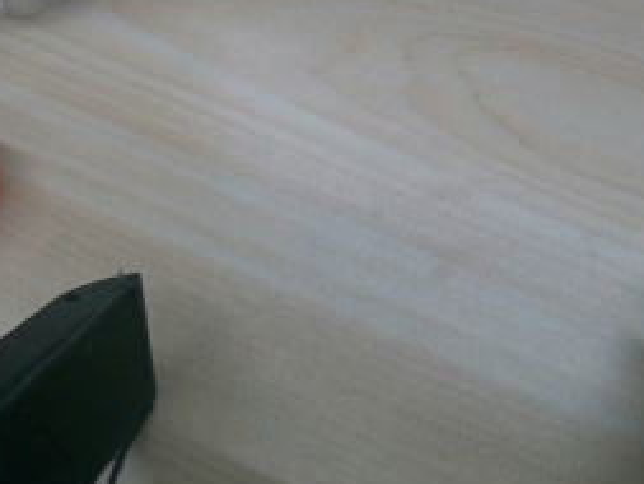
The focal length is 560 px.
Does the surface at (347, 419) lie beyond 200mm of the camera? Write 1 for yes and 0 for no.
0
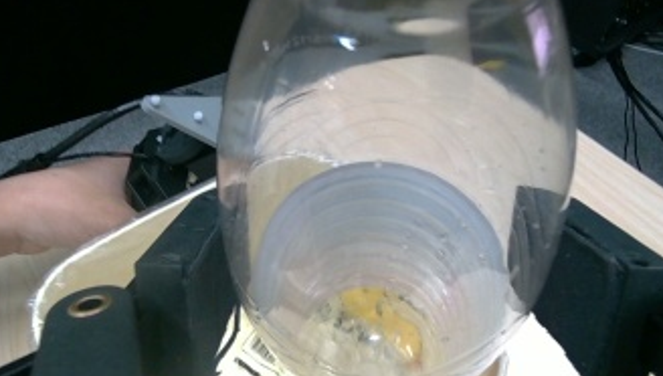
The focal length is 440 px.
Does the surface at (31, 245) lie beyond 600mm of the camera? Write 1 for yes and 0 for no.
0
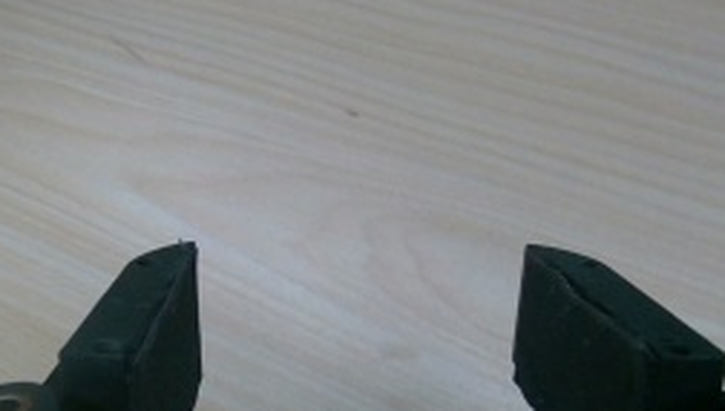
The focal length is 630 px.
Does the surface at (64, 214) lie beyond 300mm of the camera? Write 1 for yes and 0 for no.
0
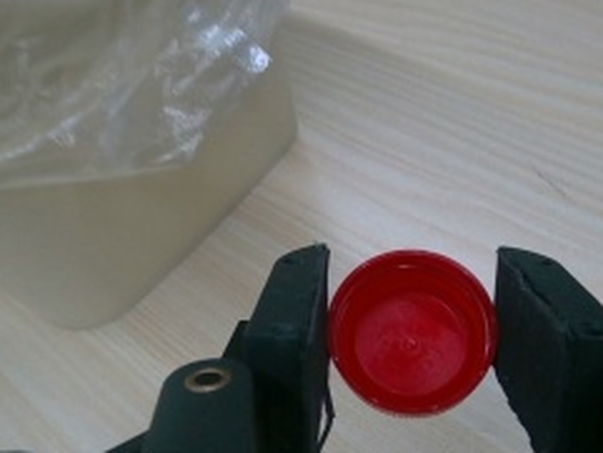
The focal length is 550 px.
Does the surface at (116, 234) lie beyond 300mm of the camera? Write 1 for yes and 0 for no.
0
